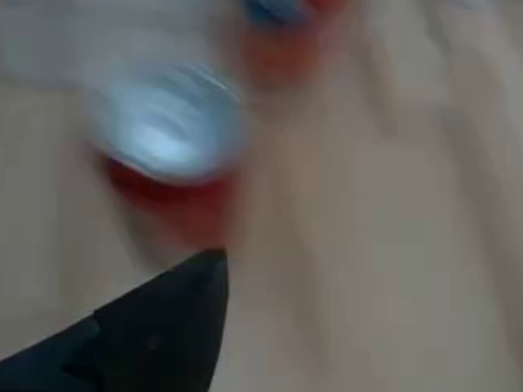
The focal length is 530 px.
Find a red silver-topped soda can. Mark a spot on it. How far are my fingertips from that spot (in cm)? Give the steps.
Where the fingertips would meet: pixel (376, 269), depth: about 10.9 cm
Red silver-topped soda can: pixel (167, 115), depth: about 20.9 cm
Forward = object depth - fingertip depth = 20.9 - 10.9 = 10.0 cm
Right of the fingertips: about -7.2 cm
Down from the fingertips: about -4.3 cm
Distance = sqrt(forward^2 + right^2 + down^2) = sqrt(10.0^2 + (-7.2)^2 + (-4.3)^2) = 13.1 cm
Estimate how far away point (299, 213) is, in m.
0.333
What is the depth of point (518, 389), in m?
0.304
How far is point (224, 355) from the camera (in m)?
0.287
